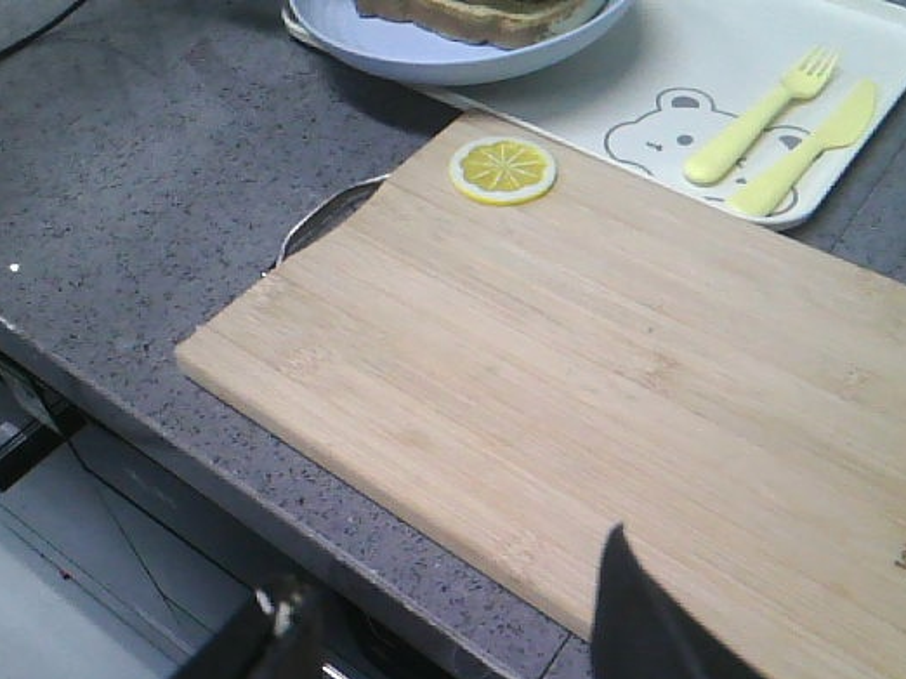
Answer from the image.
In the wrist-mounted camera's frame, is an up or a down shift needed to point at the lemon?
Up
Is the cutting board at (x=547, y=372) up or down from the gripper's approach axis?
Down
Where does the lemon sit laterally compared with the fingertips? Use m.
Right by 0.027m
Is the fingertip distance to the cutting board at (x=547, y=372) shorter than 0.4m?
Yes
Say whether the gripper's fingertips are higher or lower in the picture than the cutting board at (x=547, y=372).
Lower
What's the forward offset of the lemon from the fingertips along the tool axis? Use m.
0.379m
